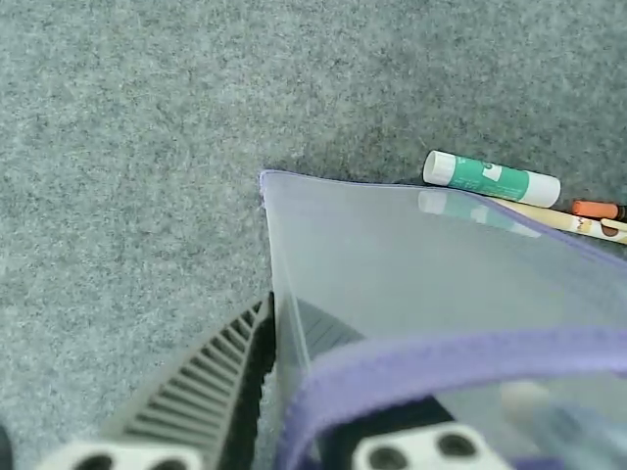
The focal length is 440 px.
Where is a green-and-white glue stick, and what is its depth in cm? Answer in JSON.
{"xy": [449, 170], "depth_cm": 26.7}
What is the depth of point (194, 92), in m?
0.267
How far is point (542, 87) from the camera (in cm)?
28.9
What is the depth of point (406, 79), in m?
0.280
